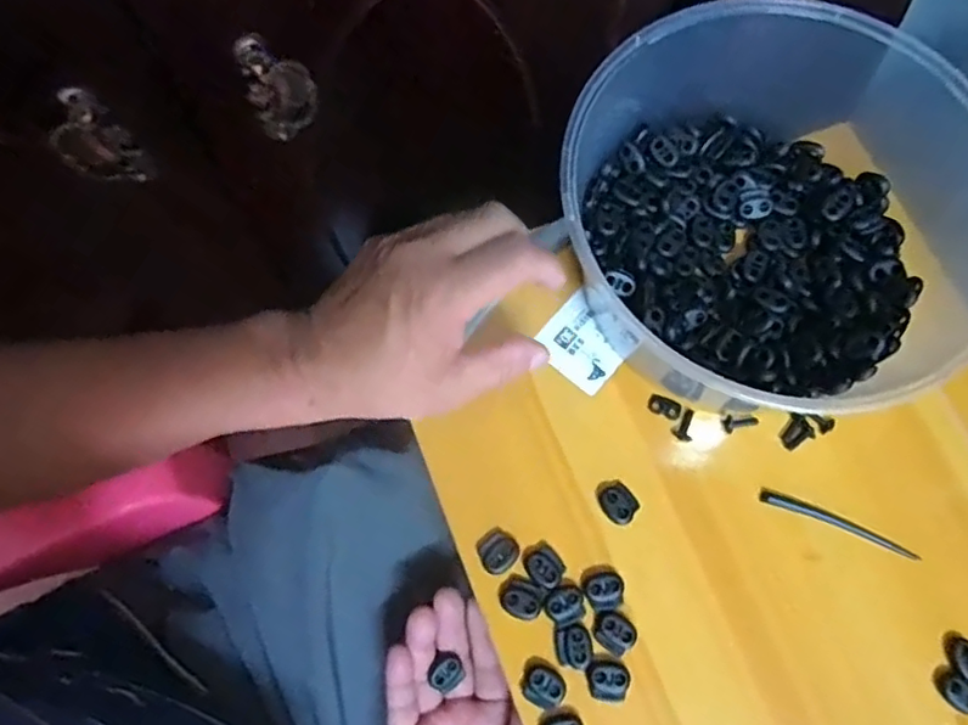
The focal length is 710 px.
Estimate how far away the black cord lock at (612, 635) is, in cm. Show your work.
Opposite edges: (596, 613), (631, 648)
True span parallel to the image plane: about 2.6 cm
Span in pixels = sqrt((631 - 596)^2 + (648 - 613)^2) = 49 px
Depth = focal length * true span / span in pixels = 710 * 2.6 / 49 = 37.7 cm
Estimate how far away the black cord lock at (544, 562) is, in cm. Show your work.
Opposite edges: (529, 547), (557, 585)
True span parallel to the image plane: about 2.6 cm
Span in pixels = sqrt((557 - 529)^2 + (585 - 547)^2) = 47 px
Depth = focal length * true span / span in pixels = 710 * 2.6 / 47 = 39.3 cm
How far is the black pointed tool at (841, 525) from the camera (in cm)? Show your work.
Opposite edges: (758, 494), (920, 557)
True span parallel to the image plane: about 9.6 cm
Span in pixels = sqrt((920 - 758)^2 + (557 - 494)^2) = 174 px
Depth = focal length * true span / span in pixels = 710 * 9.6 / 174 = 39.2 cm
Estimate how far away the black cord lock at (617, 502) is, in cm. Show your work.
Opposite edges: (601, 482), (632, 520)
True span parallel to the image plane: about 2.7 cm
Span in pixels = sqrt((632 - 601)^2 + (520 - 482)^2) = 49 px
Depth = focal length * true span / span in pixels = 710 * 2.7 / 49 = 39.1 cm
